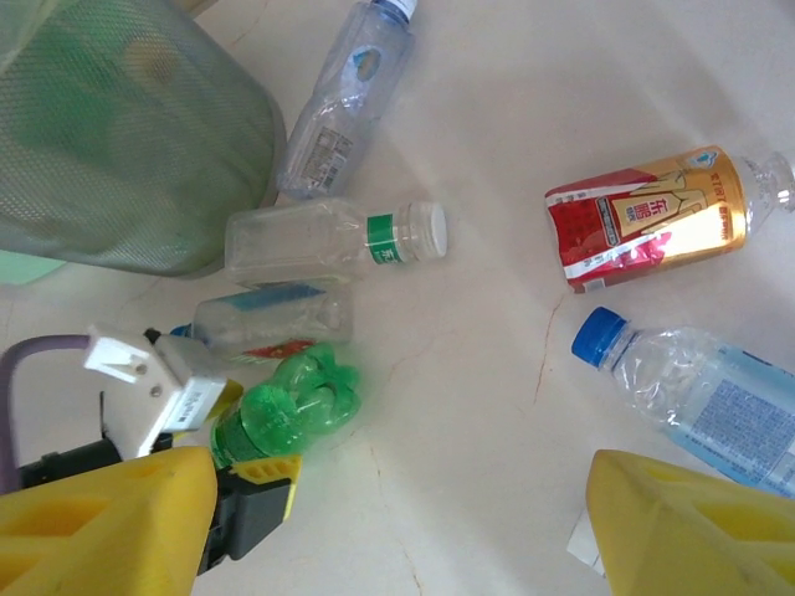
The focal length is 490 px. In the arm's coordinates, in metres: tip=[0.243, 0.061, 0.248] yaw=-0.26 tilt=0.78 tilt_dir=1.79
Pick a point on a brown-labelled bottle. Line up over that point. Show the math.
Brown-labelled bottle: at (646, 217)
Going straight down, the gripper lands at: (560, 423)
Offset right in the picture ≈ 0.056 m
Offset up in the picture ≈ 0.105 m
Picture right, in the arm's axes = (cos(yaw), sin(yaw)) = (cos(-0.26), sin(-0.26)) = (0.966, -0.257)
Picture up, in the arm's axes = (-sin(yaw), cos(yaw)) = (0.257, 0.966)
Move = offset right × picture right + offset up × picture up = 0.056 × (0.966, -0.257) + 0.105 × (0.257, 0.966) = (0.081, 0.087) m
Target = tip + move = (0.243, 0.061) + (0.081, 0.087) = (0.324, 0.148) m
Distance to move = √(0.081² + 0.087²) = 0.119 m
Lined up already (within 0.02 m)? 0.119 ≥ 0.02, so no
